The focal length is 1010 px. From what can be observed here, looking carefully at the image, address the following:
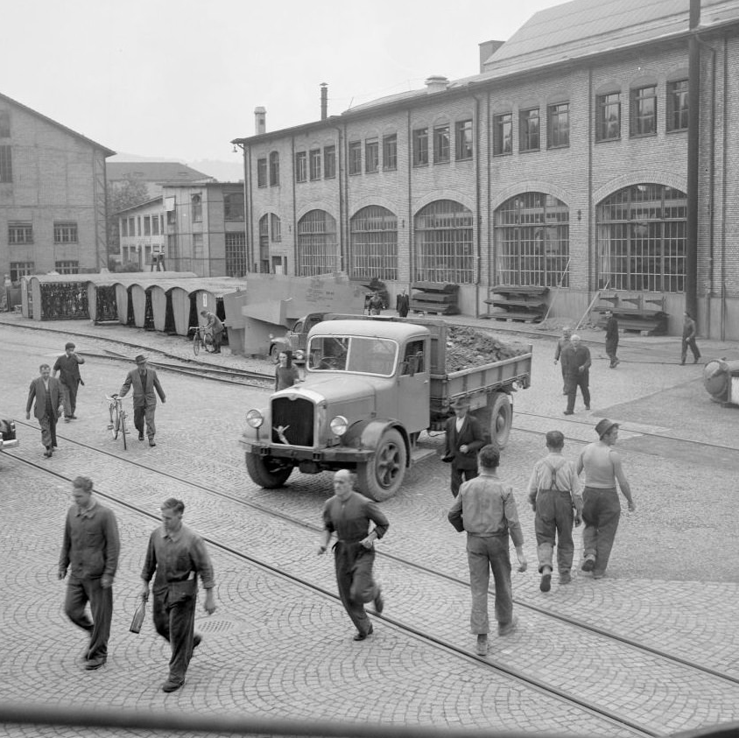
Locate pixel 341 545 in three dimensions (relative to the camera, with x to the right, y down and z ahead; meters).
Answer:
(-0.25, 1.54, 8.87)

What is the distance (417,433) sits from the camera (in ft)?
48.4

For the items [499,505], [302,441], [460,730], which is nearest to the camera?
[460,730]

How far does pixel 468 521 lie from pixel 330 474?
652 centimetres

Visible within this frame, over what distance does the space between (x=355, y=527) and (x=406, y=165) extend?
38233mm

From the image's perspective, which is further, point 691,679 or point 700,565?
point 700,565

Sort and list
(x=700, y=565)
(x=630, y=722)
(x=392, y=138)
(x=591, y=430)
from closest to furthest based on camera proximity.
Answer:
1. (x=630, y=722)
2. (x=700, y=565)
3. (x=591, y=430)
4. (x=392, y=138)

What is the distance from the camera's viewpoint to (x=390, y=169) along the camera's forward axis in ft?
153

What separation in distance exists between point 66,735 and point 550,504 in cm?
497

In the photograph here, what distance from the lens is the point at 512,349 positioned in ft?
60.7

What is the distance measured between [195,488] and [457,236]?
30.6 m

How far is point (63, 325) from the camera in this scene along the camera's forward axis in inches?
1664

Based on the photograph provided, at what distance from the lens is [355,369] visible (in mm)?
14482

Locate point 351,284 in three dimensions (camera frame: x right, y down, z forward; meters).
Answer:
(-0.53, -2.49, 29.96)

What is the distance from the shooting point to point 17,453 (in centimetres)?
1693

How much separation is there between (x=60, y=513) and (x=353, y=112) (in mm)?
39084

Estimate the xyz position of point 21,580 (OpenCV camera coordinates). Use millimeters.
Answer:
(-3573, 2175, 10485)

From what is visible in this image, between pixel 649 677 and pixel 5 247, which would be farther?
pixel 5 247

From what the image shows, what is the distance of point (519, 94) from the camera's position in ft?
131

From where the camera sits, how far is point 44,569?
10.9 metres

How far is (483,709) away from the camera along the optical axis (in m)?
7.33

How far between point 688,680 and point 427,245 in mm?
38393

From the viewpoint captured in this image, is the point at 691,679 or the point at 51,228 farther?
the point at 51,228
